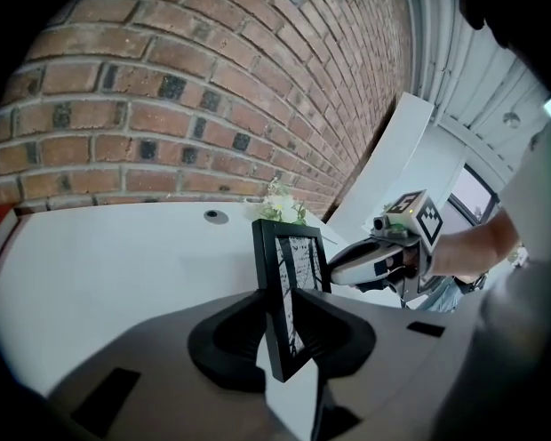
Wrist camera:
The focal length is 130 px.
### In this image, which is closer: the surface at (174, 228) or the surface at (328, 129)? Tell me briefly.
The surface at (174, 228) sits closer.

### What's the front-to-back distance from the surface at (358, 292) to the surface at (323, 101), relative to the camera? Measure in cm. Tell me briefly.
My estimate is 5.6 cm.

### Less than 40 cm from the camera: is that where the surface at (302, 169) is?
no

### Say the depth of the surface at (174, 246). Measure in cm. Tell me briefly.
Somewhere near 19.0 cm.

### Camera distance of the surface at (288, 139)? Measure in cm. Tell me briefly.
It's 38.1 cm away.

### How far apart are the surface at (174, 246) and the surface at (288, 139) in real space, point to point? Measure in cm. Tell me briefly.
Around 40.9 cm, point to point.

